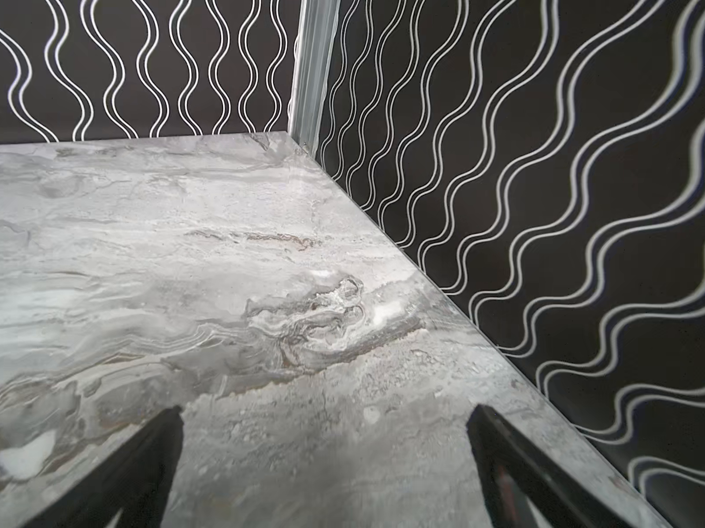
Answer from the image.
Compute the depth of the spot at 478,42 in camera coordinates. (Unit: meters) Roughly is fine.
0.26 m.
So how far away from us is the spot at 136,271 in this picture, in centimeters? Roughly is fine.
It's about 21 cm away.
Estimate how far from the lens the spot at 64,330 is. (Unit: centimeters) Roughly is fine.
About 17 cm.
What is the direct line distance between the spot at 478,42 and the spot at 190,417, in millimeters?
344 mm
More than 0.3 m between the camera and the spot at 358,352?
No.
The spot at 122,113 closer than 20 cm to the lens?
No.
